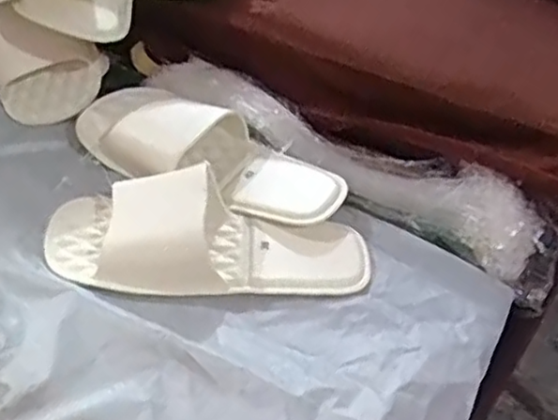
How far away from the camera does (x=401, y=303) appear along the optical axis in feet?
1.897

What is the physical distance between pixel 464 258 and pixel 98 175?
0.348 m

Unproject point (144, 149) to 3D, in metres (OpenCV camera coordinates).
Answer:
(-0.126, -0.056, 0.651)

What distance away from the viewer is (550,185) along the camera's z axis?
2.029ft

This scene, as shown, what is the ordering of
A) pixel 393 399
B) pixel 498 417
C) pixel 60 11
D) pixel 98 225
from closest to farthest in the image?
pixel 393 399 → pixel 98 225 → pixel 60 11 → pixel 498 417

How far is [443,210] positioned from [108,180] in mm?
313

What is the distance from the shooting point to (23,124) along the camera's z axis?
719 mm

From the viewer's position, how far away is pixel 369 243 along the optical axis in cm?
62.8

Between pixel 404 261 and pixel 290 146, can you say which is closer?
pixel 404 261

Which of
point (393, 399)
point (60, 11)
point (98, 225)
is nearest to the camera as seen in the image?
point (393, 399)

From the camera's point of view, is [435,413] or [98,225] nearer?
[435,413]

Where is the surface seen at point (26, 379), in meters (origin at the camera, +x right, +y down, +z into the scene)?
(-0.178, 0.119, 0.484)

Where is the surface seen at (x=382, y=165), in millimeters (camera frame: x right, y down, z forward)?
(103, -44, 691)

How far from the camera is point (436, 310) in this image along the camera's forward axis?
0.574 metres

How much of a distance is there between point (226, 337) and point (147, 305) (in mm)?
67

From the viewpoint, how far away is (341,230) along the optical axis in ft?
2.059

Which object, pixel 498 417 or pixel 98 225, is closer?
pixel 98 225

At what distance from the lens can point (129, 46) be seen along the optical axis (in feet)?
2.689

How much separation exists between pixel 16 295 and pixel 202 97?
0.998ft

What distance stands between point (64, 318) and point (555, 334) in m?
1.251

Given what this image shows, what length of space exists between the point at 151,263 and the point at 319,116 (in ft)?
0.859

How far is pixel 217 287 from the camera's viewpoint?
55.7 centimetres

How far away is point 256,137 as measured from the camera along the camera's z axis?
0.706 metres
